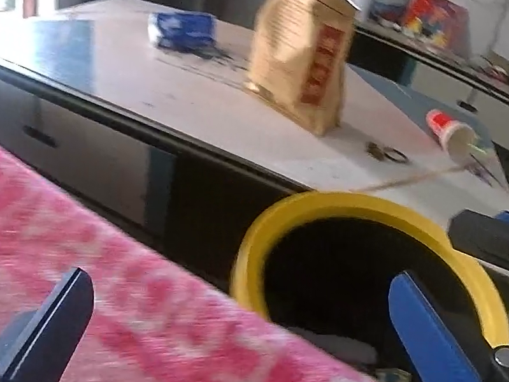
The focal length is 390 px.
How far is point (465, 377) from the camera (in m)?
0.064
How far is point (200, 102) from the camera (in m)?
0.704
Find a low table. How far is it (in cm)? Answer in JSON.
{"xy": [130, 69], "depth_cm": 77.1}
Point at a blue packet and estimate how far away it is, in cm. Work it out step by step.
Position in the image: (181, 27)
Opposite edges: (148, 33), (215, 33)
Span in pixels = 215 - 148 = 67 px
Real span ~ 16.3 cm
Distance from the camera = focal length * real span / span in pixels = 390 * 16.3 / 67 = 94.9 cm
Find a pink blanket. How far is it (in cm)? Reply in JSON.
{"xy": [65, 235], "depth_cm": 22.3}
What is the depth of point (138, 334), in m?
0.184
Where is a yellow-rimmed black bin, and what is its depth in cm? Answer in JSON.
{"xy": [372, 207], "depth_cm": 41.0}
